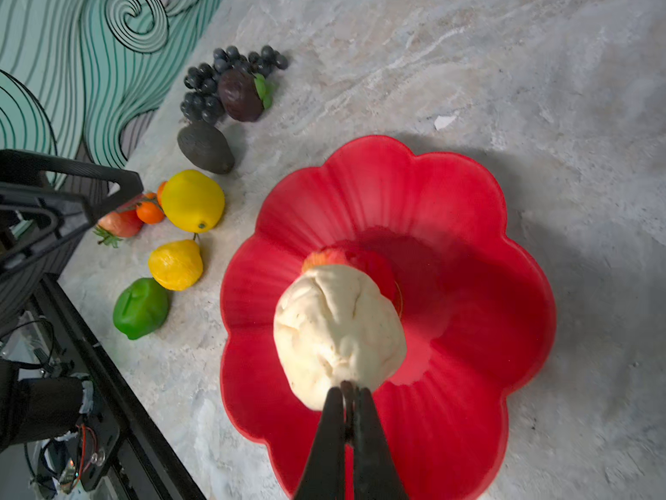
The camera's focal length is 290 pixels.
> Roughly where is the avocado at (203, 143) relative to the camera, in centimeters? Use x forward, y right, z up for the axes and give x, y, z.
(37.4, -18.7, 11.3)
